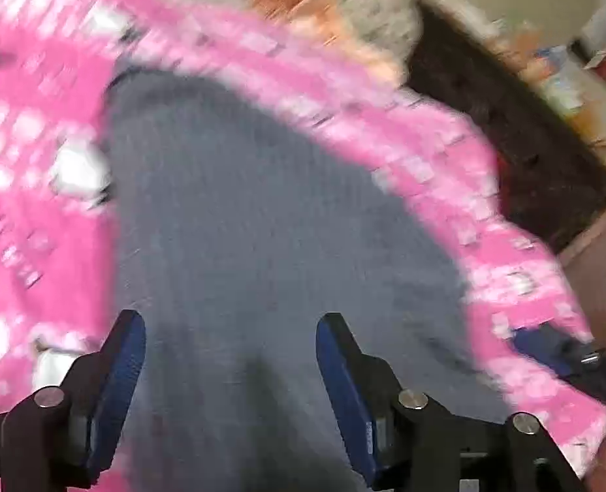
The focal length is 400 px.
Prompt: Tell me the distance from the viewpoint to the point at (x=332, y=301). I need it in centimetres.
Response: 22.3 cm from the camera.

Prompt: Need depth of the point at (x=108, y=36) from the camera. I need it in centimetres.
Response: Its depth is about 25.7 cm.

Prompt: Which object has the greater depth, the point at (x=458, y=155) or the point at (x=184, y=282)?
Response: The point at (x=458, y=155) is further.

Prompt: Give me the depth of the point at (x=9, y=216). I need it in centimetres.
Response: I'd say 17.1 cm.

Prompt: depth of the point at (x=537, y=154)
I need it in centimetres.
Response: 95.0 cm.

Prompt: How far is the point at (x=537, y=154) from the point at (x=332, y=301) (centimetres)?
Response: I'd say 100.0 cm.

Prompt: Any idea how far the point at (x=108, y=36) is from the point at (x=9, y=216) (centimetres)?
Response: That's roughly 17.3 cm.

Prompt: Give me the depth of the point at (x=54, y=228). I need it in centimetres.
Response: Maybe 18.8 cm.

